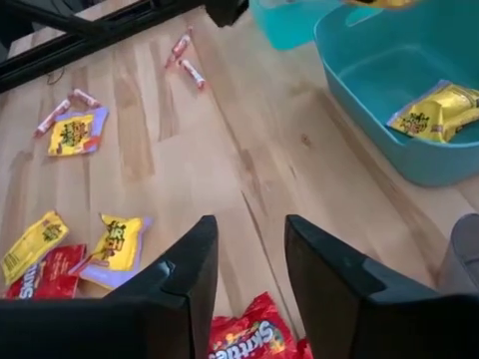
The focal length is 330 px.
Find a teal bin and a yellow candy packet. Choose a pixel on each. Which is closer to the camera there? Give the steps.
Teal bin: at (472, 43), depth ≈ 31.2 cm
Yellow candy packet: at (46, 232), depth ≈ 35.8 cm
Comparison: 31.2 < 35.8
Closer: teal bin
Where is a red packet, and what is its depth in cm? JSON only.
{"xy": [46, 282], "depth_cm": 30.9}
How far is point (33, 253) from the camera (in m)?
0.343
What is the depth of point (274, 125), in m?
0.372
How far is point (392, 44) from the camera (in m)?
0.372
